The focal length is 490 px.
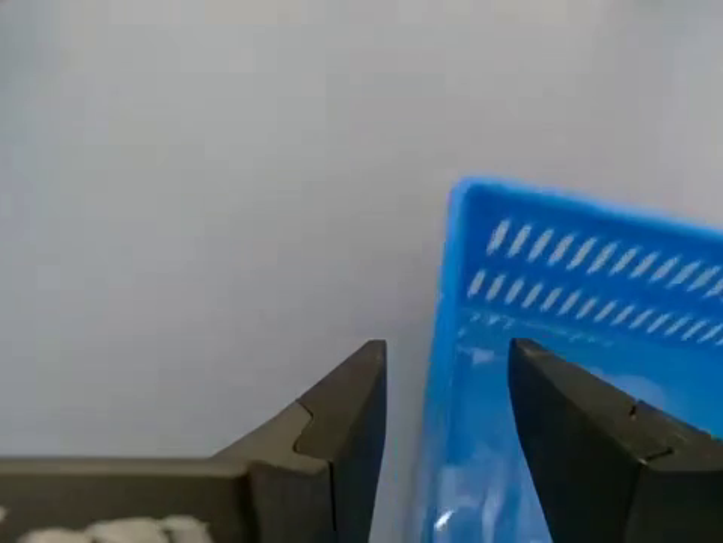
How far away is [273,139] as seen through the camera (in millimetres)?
240

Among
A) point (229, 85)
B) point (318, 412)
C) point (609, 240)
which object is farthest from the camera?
point (229, 85)

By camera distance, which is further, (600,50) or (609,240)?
(600,50)

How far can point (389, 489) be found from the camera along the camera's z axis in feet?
0.520

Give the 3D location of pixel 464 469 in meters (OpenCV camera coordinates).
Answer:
(0.035, 0.067, 0.162)

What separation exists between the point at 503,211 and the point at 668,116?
191mm

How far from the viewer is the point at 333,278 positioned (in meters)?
0.200

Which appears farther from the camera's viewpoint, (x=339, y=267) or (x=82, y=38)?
(x=82, y=38)

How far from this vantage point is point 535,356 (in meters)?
0.091

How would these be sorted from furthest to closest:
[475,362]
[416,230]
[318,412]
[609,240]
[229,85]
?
[229,85] → [416,230] → [475,362] → [609,240] → [318,412]

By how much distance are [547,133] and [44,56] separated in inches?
10.34

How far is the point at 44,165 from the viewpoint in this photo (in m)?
0.223

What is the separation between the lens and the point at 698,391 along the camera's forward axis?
0.580 ft

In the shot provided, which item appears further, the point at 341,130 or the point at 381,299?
the point at 341,130

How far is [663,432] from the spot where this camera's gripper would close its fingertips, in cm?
5.1

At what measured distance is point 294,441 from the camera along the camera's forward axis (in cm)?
6.2

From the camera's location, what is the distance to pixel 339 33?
28.7 centimetres

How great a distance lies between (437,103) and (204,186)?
128mm

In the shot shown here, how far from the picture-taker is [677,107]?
273mm

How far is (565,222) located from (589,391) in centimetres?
8.7

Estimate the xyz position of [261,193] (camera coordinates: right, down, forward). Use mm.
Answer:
(-44, -35, 221)

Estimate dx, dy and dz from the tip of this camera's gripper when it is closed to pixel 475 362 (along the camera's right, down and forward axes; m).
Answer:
(0.024, 0.015, 0.073)

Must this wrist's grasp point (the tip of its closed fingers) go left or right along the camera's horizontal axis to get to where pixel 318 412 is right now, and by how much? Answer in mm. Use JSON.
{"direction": "left", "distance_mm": 25}

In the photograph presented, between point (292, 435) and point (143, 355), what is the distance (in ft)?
0.443

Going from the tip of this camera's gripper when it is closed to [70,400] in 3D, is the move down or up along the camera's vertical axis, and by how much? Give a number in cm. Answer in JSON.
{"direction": "down", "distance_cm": 2.4}

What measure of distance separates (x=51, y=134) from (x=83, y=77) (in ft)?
0.132

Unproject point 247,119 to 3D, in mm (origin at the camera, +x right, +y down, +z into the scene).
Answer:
(-55, -75, 245)
